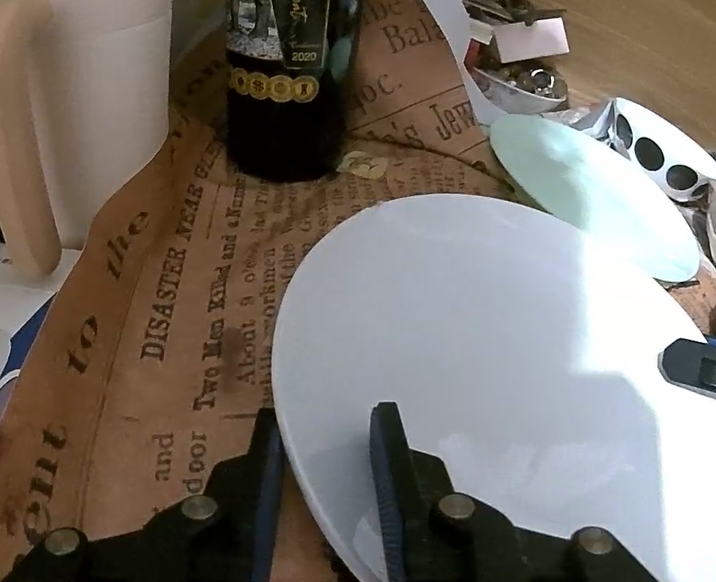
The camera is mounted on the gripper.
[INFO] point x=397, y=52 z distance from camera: 254 mm
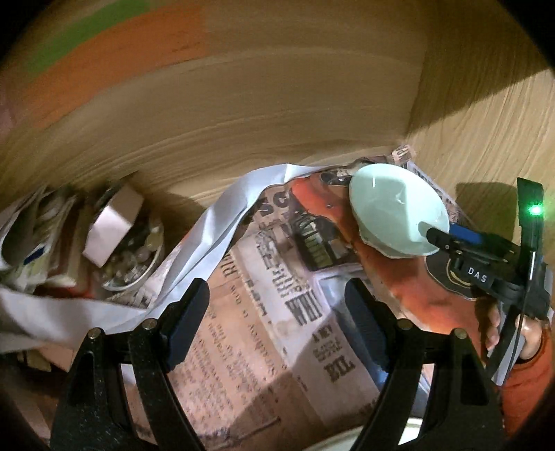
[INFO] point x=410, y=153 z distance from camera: 300 mm
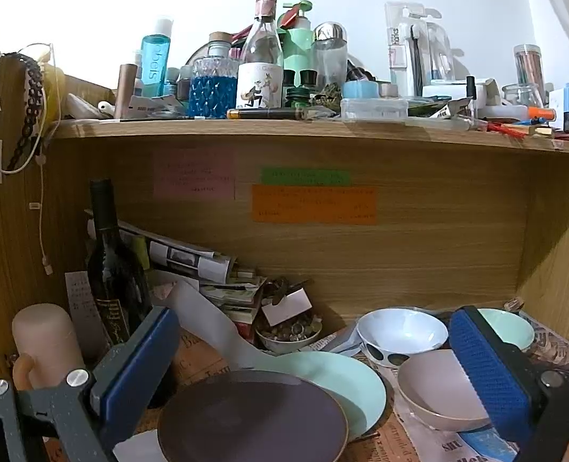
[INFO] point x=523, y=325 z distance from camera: 419 mm
